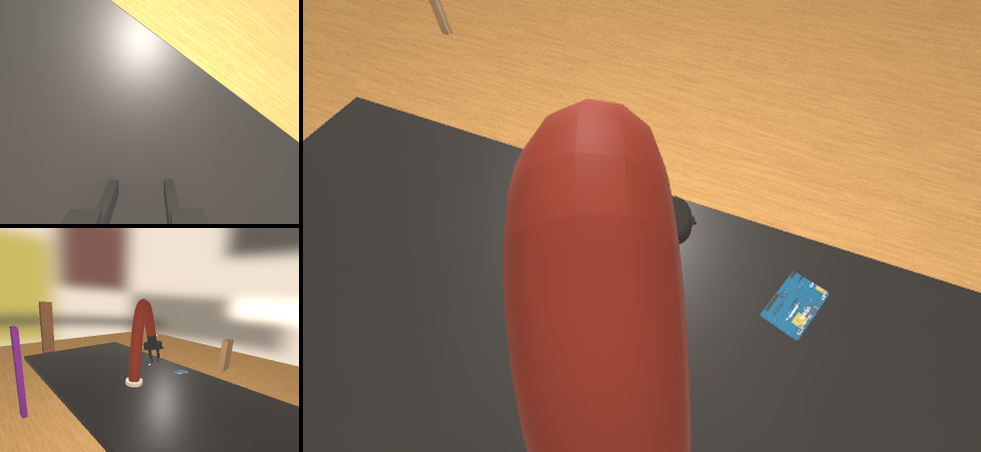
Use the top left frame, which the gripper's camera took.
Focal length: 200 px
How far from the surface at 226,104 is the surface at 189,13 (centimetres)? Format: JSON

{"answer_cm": 125.8}

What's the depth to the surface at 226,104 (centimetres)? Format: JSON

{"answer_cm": 19.2}

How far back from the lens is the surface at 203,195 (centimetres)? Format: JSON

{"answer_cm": 17.0}

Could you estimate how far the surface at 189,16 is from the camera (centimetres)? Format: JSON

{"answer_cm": 126.6}

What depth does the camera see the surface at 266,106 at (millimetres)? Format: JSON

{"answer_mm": 1205}

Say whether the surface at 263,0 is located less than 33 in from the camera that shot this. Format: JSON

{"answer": false}

